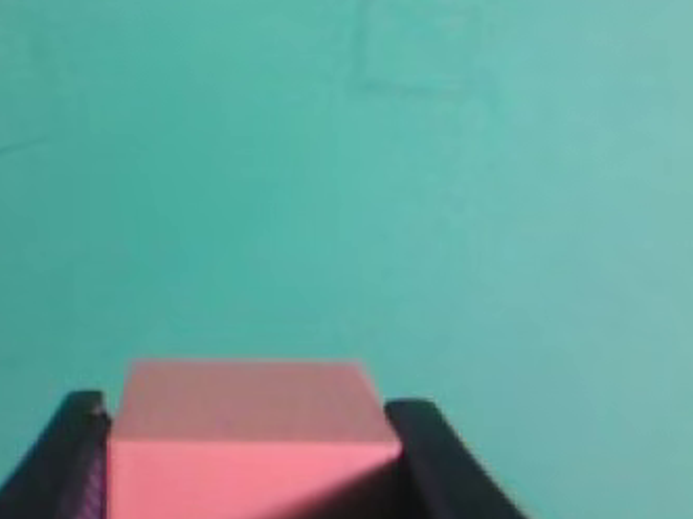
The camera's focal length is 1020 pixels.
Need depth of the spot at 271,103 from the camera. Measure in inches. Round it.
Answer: about 11 in
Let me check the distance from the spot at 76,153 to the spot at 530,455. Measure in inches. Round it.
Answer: about 6 in
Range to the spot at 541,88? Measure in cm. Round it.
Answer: about 28 cm
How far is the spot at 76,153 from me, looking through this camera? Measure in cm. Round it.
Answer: about 27 cm
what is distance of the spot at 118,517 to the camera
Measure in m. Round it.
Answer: about 0.10 m
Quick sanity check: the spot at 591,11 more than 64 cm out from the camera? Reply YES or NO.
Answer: NO
